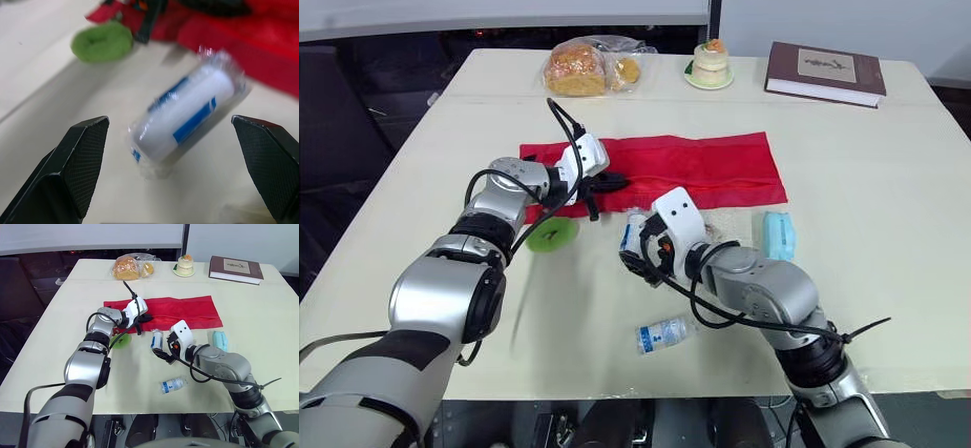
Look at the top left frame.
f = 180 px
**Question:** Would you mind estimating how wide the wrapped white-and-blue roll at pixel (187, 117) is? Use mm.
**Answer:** 43 mm.

